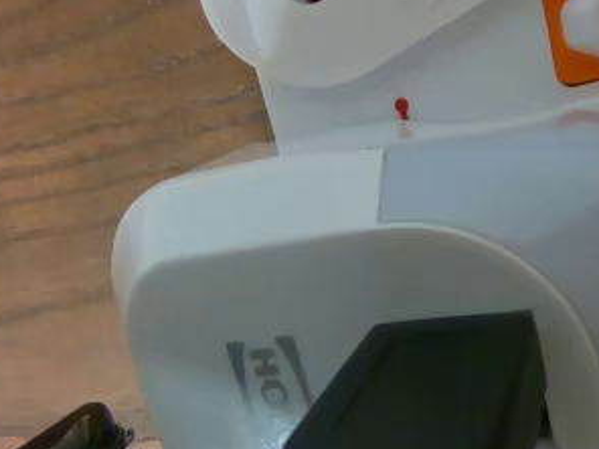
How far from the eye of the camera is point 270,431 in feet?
0.252

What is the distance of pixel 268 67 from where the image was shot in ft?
0.306

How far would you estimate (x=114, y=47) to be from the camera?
0.446 feet

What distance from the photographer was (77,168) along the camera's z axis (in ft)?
0.489

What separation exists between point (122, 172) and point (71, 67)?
24mm

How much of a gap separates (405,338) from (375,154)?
2.0cm

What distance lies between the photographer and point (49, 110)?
0.482 feet

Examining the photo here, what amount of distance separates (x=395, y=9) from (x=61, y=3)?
81mm

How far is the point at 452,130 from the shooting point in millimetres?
89

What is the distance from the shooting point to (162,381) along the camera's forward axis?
0.268ft

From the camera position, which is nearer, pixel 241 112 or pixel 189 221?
pixel 189 221

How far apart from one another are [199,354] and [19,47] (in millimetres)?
97

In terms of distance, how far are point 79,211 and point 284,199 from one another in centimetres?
9.5

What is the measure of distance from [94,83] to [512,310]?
108mm

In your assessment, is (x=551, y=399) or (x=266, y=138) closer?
(x=551, y=399)

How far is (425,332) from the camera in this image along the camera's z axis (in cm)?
6.0

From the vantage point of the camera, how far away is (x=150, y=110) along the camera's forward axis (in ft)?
0.451

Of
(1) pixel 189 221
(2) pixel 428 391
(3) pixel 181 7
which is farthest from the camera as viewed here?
(3) pixel 181 7

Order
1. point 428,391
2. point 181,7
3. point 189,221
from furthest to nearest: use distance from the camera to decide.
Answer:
1. point 181,7
2. point 189,221
3. point 428,391

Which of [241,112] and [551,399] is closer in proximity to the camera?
[551,399]

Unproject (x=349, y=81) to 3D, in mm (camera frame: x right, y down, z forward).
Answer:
(7, -20, 91)

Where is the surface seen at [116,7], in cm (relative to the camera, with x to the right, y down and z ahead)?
(-3.5, -4.3, 13.3)

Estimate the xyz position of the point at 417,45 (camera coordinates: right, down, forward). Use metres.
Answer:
(0.016, -0.024, 0.085)
